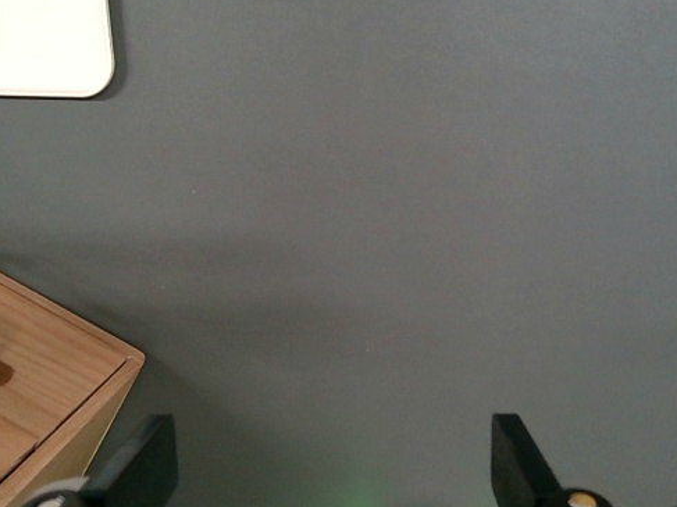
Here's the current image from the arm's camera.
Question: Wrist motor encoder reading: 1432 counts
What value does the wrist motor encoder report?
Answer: 1432 counts

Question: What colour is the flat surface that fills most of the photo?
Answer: Grey

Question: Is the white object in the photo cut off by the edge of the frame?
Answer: Yes, it is cut off.

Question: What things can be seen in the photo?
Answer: A wooden box-like object, a white object with a rounded corner and two black gripper fingers are seen over a plain grey surface.

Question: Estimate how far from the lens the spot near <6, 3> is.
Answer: 49.8 cm from the camera.

